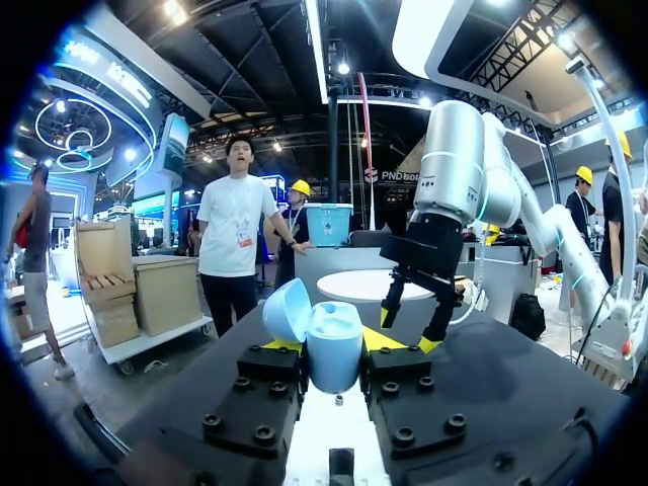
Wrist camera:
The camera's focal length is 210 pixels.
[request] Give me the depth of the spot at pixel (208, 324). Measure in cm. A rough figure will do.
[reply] 149cm
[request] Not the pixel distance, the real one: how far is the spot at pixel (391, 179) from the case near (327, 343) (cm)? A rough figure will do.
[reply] 558cm
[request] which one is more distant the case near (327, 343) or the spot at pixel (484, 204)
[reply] the spot at pixel (484, 204)
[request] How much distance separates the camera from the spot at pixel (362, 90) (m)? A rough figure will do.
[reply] 2.31m
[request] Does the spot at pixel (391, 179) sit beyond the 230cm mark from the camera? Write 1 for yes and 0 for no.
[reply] 1
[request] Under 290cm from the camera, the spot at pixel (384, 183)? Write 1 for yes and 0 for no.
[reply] 0
